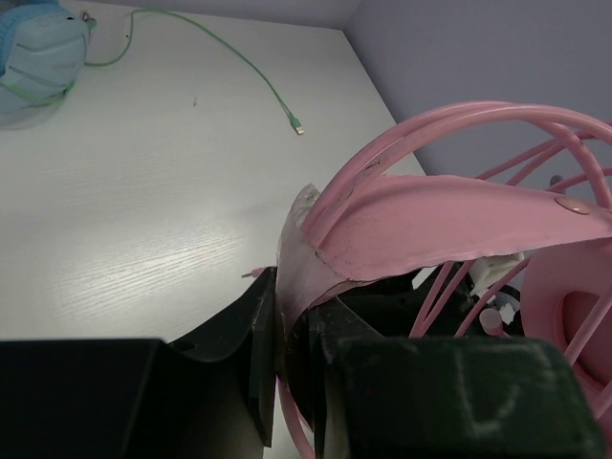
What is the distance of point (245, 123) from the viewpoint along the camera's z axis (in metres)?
0.61

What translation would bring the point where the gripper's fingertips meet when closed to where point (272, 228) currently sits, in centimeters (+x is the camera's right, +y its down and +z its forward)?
(-4.8, -2.6, 40.4)

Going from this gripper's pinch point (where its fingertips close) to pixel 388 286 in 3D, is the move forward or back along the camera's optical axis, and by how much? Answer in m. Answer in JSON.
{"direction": "forward", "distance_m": 0.196}

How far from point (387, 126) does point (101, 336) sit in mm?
673

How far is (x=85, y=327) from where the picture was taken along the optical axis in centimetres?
38.3

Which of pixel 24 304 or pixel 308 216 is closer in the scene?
pixel 308 216

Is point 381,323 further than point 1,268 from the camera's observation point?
No

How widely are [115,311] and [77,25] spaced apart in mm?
336

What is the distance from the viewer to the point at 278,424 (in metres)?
0.45

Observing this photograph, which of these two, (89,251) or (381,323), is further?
(89,251)

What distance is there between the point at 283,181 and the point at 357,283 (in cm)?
50.9

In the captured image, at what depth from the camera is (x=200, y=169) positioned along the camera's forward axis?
1.740ft

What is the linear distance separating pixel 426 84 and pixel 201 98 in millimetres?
469

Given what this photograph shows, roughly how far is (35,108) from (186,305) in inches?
11.81

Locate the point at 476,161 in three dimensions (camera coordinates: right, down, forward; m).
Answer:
(0.335, -0.147, 0.742)

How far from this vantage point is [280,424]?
1.465 feet

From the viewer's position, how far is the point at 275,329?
105 millimetres

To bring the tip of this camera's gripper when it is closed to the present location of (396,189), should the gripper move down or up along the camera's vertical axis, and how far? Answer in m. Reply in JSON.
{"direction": "up", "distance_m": 0.031}

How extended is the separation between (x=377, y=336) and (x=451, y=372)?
4.9cm

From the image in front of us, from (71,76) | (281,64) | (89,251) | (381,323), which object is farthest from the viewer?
(281,64)

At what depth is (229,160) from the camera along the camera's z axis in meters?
0.56

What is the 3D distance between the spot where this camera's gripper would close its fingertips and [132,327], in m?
0.33

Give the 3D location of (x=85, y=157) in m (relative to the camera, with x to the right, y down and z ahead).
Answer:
(-0.273, -0.095, 0.454)

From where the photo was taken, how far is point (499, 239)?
0.359 ft

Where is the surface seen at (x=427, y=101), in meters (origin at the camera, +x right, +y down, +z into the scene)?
(0.251, -0.280, 0.784)

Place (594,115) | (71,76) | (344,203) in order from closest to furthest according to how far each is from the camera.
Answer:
(344,203) → (71,76) → (594,115)

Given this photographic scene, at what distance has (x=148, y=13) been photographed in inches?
23.50
